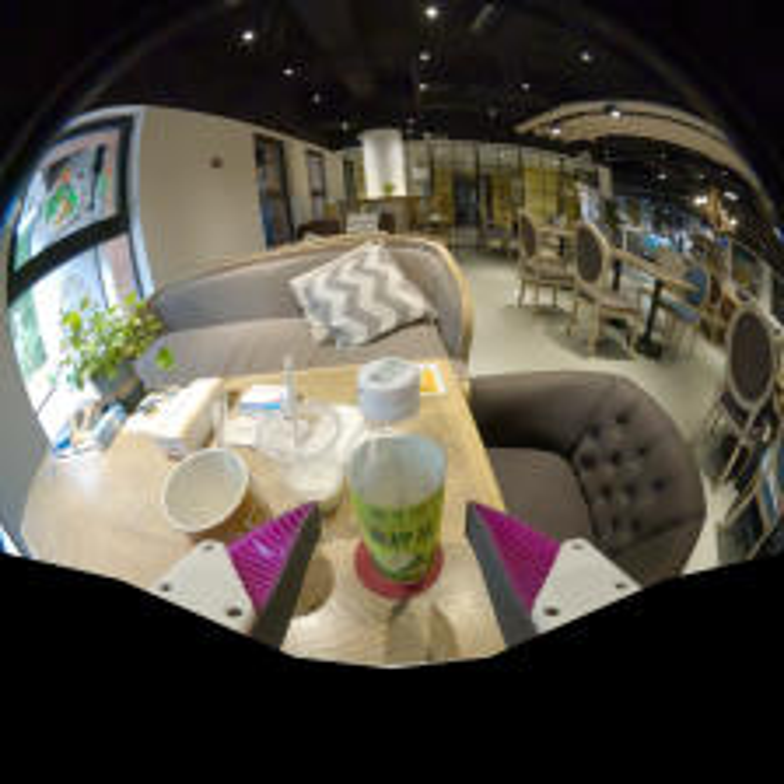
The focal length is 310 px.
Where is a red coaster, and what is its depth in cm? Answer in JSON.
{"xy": [369, 575], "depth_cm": 25.8}
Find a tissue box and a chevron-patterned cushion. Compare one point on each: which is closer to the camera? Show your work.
Tissue box: at (183, 425), depth ≈ 38.4 cm
Chevron-patterned cushion: at (362, 299), depth ≈ 112.5 cm
Depths: 38.4 < 112.5
Closer: tissue box
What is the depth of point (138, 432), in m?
0.45
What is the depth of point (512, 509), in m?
0.56
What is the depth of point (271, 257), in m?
1.34
